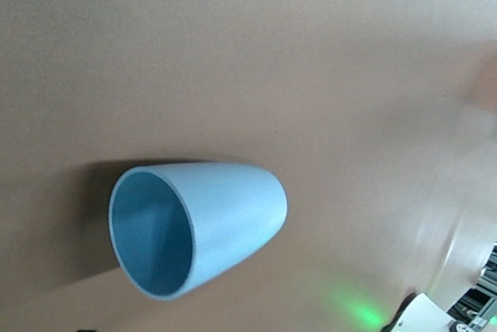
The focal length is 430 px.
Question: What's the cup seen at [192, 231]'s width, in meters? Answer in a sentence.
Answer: The physical width of the cup seen at [192, 231] comes out to 0.072 meters.

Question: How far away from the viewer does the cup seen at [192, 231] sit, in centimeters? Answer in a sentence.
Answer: Looking through the camera, the cup seen at [192, 231] is about 22.7 centimeters away.

